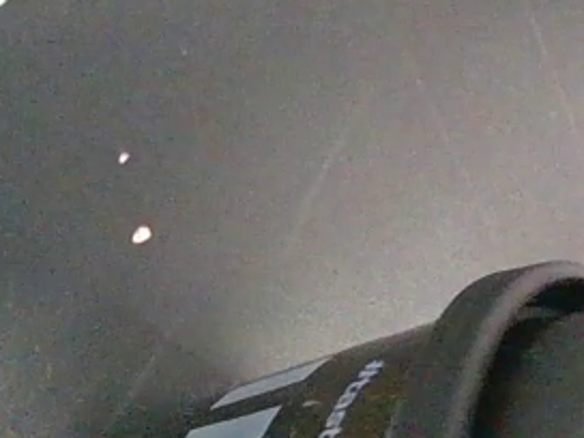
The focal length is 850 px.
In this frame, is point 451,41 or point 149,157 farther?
point 451,41

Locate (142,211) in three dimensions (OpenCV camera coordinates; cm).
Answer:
(-3.3, -0.1, 19.7)

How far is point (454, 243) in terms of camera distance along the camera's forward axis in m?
0.257

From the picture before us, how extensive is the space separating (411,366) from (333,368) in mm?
36

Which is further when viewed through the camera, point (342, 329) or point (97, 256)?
point (342, 329)

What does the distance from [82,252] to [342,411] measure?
0.081 m

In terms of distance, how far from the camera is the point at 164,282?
0.646 feet

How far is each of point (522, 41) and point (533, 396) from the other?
8.64 inches

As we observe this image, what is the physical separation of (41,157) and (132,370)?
0.048 metres

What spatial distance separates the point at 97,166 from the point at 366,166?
7.8 centimetres

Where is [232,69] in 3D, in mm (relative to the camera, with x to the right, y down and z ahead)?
(-14, -37, 219)

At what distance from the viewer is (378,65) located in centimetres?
25.0

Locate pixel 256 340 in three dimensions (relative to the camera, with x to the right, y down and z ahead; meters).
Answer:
(-0.008, 0.030, 0.208)

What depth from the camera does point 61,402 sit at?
0.585 ft

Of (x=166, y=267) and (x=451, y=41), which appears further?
(x=451, y=41)

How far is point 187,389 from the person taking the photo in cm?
19.5

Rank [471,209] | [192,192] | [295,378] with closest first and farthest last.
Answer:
[295,378]
[192,192]
[471,209]

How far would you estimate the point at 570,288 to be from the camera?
4.79 inches

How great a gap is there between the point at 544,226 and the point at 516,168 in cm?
2.3

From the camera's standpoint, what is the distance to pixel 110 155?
0.640ft

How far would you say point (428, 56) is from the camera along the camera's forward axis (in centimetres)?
26.3

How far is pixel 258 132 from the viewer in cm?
22.0

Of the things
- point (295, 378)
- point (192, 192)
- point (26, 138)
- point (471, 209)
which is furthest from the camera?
point (471, 209)
